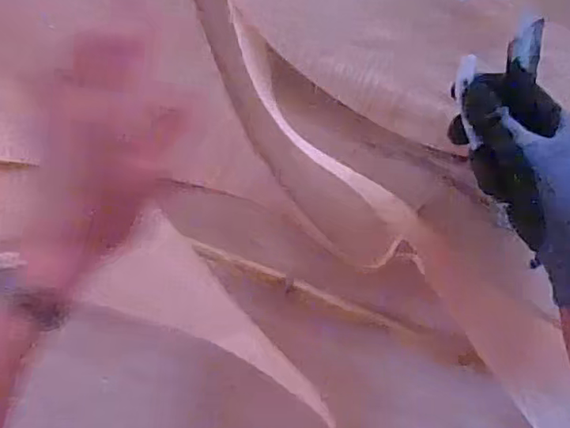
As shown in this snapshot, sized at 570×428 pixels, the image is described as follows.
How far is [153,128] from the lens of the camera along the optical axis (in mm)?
437

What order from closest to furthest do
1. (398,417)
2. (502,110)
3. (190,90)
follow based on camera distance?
(502,110) < (190,90) < (398,417)

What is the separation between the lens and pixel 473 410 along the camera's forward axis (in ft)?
1.590

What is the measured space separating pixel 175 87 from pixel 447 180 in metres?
0.224

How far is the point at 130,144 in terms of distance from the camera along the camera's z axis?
1.420 ft

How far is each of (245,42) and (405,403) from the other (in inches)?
12.60

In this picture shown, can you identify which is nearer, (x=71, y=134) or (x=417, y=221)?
(x=71, y=134)

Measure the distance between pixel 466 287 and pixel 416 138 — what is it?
12.7cm

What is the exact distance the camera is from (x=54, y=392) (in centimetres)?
45.7

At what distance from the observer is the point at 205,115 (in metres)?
0.449

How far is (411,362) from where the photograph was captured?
484 mm

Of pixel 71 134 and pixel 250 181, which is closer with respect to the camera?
pixel 71 134

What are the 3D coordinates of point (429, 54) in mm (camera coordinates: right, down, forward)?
(119, -131, 462)

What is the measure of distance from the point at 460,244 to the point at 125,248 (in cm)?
25.5

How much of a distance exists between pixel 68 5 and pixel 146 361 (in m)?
0.264

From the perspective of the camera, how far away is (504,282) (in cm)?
46.0

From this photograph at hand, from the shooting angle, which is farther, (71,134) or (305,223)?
(305,223)

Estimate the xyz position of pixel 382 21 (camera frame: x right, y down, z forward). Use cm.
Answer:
(7.9, -15.6, 45.7)

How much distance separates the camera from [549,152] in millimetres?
381

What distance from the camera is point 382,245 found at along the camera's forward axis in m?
0.464

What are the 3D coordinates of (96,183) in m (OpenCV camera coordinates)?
(-0.130, -0.023, 0.426)

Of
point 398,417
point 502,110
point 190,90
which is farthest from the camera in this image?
point 398,417

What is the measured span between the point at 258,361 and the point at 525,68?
285 mm
